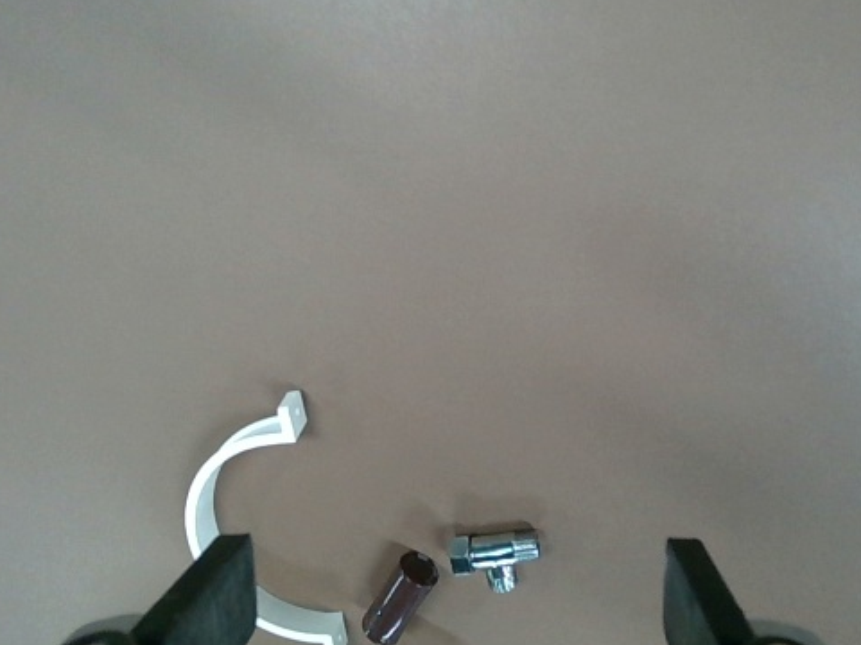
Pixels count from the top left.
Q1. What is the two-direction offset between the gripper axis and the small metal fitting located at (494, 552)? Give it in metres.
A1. It's 0.004m right and 0.119m down in the gripper's frame.

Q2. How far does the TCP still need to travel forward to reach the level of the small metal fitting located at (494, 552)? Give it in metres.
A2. About 0.280m, forward only.

